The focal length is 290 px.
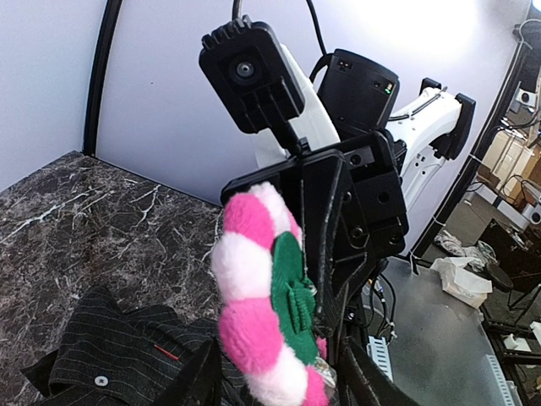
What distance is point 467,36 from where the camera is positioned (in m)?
0.498

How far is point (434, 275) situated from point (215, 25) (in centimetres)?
89.9

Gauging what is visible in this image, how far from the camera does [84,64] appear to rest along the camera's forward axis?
1.923ft

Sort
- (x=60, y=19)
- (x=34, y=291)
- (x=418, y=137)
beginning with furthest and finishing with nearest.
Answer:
(x=60, y=19), (x=34, y=291), (x=418, y=137)

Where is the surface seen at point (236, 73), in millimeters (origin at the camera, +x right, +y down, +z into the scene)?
(-14, -57, 121)

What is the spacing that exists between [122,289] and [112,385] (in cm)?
25.4

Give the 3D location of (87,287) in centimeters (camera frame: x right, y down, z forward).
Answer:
(-28.1, 13.4, 38.2)

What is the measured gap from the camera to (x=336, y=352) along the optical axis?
80 millimetres

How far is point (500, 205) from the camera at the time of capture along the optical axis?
579mm

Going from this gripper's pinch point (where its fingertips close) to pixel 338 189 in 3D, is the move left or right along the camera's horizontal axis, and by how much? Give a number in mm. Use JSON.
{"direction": "right", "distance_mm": 28}

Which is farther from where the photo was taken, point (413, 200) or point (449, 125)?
point (413, 200)

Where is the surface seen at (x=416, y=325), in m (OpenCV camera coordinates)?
(0.336, 0.278, 0.555)

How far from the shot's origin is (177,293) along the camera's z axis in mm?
447

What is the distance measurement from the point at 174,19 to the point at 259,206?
0.690 meters

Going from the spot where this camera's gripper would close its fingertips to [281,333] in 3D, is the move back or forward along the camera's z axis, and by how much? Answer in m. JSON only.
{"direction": "back", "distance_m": 0.031}

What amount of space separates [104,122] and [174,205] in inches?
13.47

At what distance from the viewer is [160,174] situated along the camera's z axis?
29.56 inches

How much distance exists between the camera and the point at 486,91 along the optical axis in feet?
1.785

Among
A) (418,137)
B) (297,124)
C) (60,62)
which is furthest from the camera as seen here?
(60,62)

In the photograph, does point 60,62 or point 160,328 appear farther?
point 60,62

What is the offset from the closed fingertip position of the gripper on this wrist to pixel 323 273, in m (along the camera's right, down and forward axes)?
(0.016, -0.030, 0.001)

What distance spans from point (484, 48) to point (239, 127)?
73.5cm

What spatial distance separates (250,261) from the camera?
2.41 inches

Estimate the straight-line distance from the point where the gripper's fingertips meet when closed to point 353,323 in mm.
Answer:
478

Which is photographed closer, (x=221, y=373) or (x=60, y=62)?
(x=221, y=373)

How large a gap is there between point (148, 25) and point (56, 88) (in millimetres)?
269

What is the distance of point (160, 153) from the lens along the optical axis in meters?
0.725
